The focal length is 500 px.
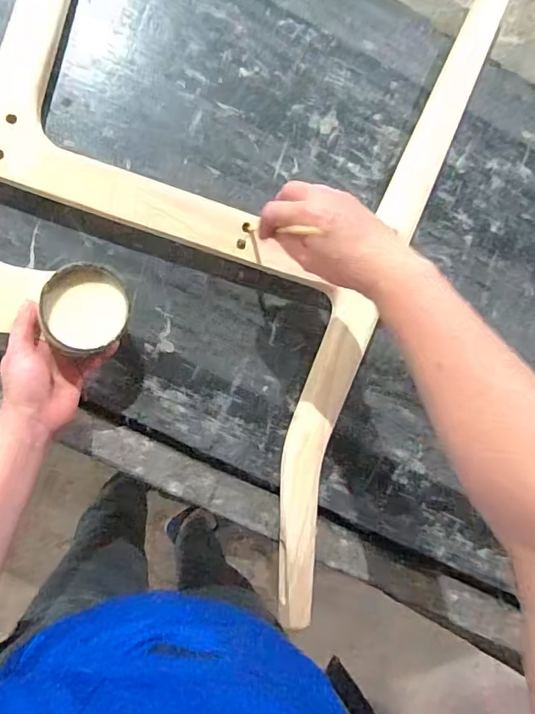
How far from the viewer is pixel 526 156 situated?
0.64 meters

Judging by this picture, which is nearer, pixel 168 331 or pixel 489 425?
pixel 489 425

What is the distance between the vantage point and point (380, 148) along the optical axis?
59.1cm

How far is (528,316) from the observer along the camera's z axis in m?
0.65

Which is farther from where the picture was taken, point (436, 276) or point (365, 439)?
point (365, 439)

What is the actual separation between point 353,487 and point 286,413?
11.8cm

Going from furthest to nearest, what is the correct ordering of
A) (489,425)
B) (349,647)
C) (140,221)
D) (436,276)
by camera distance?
(349,647)
(140,221)
(436,276)
(489,425)

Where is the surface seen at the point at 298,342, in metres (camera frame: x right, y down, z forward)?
(0.032, -0.019, 0.582)

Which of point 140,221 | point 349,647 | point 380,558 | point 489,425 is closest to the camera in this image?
point 489,425

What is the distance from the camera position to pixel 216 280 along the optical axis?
0.55 metres

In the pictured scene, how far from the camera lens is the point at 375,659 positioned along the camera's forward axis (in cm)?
130.7

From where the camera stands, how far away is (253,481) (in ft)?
1.89

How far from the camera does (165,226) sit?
0.51 metres

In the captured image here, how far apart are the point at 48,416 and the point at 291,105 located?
43.4cm

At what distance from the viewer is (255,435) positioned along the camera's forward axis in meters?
0.57

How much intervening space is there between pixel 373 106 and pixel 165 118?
0.25 metres

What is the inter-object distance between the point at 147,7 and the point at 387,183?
343mm

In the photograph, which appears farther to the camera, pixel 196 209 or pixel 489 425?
pixel 196 209

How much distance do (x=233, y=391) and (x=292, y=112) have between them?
0.33 meters

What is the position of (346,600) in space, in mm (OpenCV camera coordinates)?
(186, 605, 1338)

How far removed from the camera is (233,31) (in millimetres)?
548

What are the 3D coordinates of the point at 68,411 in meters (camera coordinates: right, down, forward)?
(-0.189, 0.050, 0.453)

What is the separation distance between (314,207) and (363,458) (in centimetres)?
32.9
